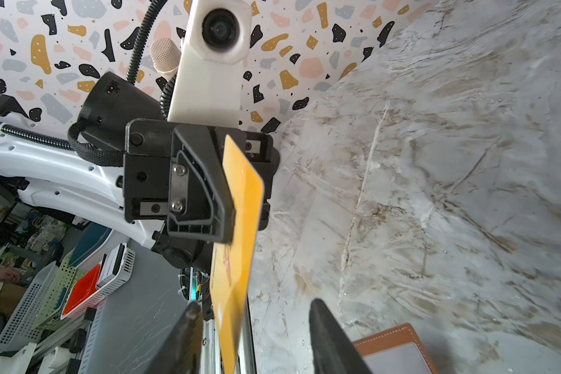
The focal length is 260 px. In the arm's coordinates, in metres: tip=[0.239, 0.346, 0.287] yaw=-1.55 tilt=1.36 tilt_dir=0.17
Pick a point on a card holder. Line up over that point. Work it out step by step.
Card holder: at (400, 357)
Where the gripper would land: (252, 313)
Error right in the picture ~ 0.005 m
Error up in the picture ~ 0.033 m (measured in the arm's xy plane; from this camera angle, the point appears below the landing spot)
Picture right, in the arm's axes = (cos(yaw), sin(yaw)) = (cos(-1.55), sin(-1.55)) = (0.021, -1.000)
Picture up, in the arm's axes = (-sin(yaw), cos(yaw)) = (1.000, 0.021)
Move = error right * picture right + error up * picture up = 0.005 * (0.021, -1.000) + 0.033 * (1.000, 0.021) = (0.033, -0.004) m
New position = tip + move = (0.239, 0.346) + (0.033, -0.004) = (0.272, 0.342) m
Length of the move = sqrt(0.033**2 + (-0.004)**2) = 0.033 m
Lined up before the move (within 0.02 m)? 0.033 >= 0.02, so no
